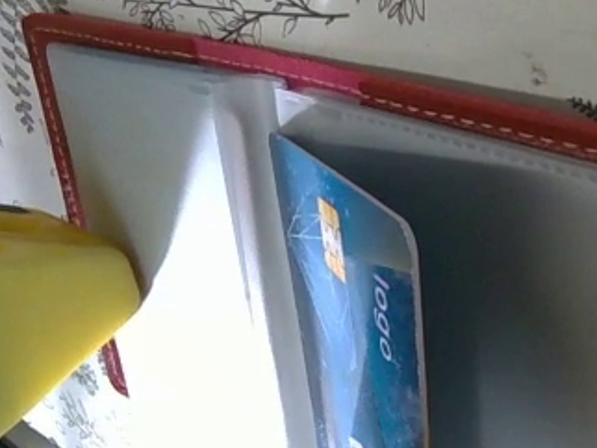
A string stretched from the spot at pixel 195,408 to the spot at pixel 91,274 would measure 0.05 metres.
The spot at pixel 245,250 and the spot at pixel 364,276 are 0.04 metres apart.
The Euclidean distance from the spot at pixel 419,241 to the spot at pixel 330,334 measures 0.02 metres.
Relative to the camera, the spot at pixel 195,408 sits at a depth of 0.19 metres.
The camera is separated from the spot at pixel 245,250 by 0.14 metres.
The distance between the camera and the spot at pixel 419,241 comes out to 0.10 metres.
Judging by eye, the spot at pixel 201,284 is 0.16 metres from the camera.
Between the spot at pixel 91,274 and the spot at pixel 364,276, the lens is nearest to the spot at pixel 364,276.
